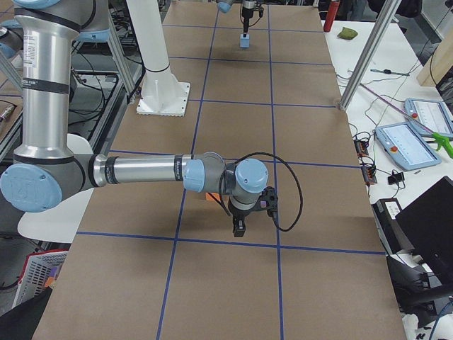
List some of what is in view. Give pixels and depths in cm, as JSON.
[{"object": "green bean bag", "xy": [347, 33], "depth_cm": 203.5}, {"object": "red bottle", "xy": [332, 10], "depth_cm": 196.7}, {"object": "black laptop", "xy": [427, 222], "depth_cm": 86.9}, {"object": "aluminium frame post", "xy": [373, 50], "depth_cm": 113.5}, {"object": "green plastic grabber tool", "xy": [441, 139], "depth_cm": 133.2}, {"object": "white labelled black box", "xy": [386, 212], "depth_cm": 113.2}]
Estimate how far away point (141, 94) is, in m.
1.460
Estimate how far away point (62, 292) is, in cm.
91.1
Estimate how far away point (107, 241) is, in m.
1.012
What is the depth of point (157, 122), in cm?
137.6
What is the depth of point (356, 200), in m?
1.119
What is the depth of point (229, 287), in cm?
92.1
